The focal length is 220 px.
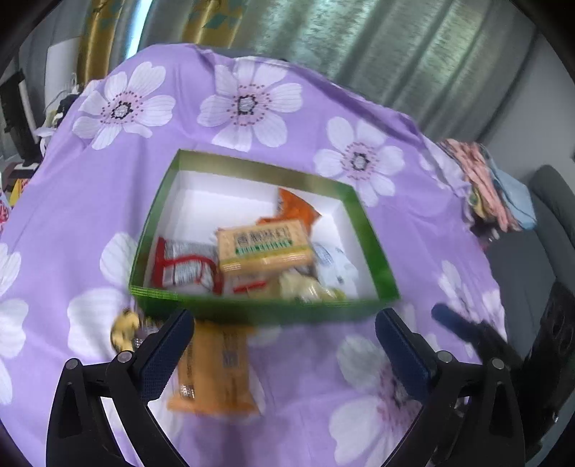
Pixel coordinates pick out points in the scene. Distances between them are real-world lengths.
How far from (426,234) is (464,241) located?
0.29 m

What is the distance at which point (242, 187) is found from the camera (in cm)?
31.2

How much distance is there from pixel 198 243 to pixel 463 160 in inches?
32.60

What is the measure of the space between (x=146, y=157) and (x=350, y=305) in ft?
1.24

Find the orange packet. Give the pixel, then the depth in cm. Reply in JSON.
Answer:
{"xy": [212, 370], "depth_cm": 15.5}

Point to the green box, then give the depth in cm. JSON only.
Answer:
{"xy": [367, 240], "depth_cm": 29.1}

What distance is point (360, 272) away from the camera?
29.8 centimetres

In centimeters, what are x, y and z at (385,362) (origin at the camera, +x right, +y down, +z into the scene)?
(13.1, 15.3, 23.9)

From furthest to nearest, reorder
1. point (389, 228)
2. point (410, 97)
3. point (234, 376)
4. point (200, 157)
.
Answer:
point (410, 97) > point (389, 228) > point (200, 157) > point (234, 376)

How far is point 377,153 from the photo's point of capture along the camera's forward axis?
48.7cm

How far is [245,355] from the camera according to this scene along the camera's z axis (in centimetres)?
17.7

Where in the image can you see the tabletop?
(72, 223)

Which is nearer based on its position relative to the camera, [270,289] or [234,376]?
[234,376]

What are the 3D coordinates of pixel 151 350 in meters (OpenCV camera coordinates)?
(-0.052, 0.041, 0.067)

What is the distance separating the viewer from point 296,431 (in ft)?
0.52

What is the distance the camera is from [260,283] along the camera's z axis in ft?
0.76

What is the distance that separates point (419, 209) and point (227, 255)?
1.703ft

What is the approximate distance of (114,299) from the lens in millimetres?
172

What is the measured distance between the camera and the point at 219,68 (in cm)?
31.0

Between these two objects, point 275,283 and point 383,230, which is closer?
point 275,283
